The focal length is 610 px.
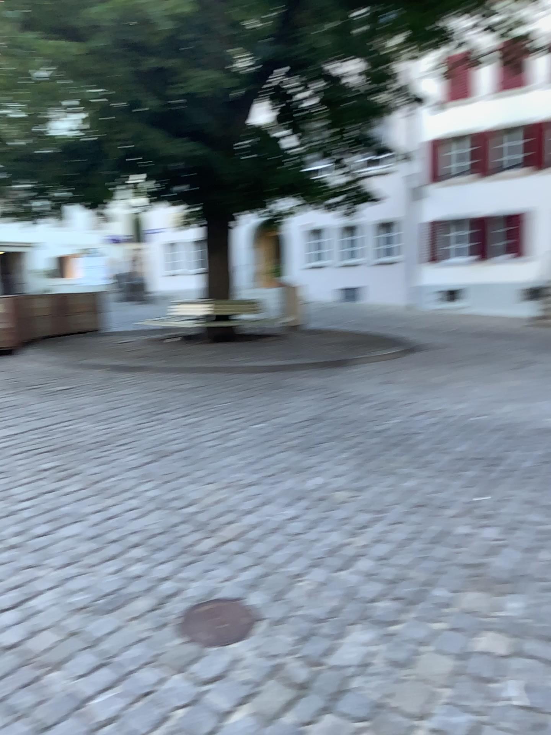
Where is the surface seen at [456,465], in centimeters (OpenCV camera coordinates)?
(123, 71, 409)

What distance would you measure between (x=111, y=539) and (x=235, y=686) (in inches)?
51.0

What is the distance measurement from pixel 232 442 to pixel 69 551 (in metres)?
1.90

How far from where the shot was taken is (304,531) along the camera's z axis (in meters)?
3.09

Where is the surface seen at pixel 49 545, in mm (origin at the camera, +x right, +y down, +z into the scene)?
(-1102, 909, 2969)

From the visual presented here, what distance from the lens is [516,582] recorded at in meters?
2.52

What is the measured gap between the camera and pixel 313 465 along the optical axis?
13.6 feet

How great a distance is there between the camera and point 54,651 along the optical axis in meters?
2.14

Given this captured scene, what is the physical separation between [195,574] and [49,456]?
2.13 metres

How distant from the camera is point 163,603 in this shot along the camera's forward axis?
2.45m

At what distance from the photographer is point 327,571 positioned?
2674 millimetres

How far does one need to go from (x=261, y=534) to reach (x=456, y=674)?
4.21ft

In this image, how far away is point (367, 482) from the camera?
3.79 m

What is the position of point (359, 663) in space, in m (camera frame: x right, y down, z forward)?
(0.29, 1.03, 2.06)

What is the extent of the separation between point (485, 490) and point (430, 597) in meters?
1.31

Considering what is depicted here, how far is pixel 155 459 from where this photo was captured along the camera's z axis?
14.1 ft

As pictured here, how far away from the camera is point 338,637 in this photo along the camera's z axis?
2.20 m
